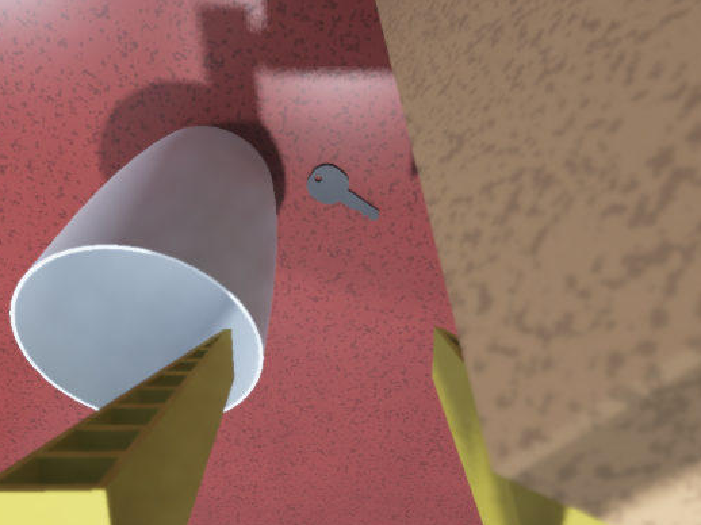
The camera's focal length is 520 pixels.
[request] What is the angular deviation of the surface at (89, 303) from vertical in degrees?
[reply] roughly 2°
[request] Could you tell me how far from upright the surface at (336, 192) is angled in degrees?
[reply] roughly 89°
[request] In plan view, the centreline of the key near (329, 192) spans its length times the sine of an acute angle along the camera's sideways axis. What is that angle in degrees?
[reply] roughly 51°
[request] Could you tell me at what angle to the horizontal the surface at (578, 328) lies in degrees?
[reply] roughly 90°
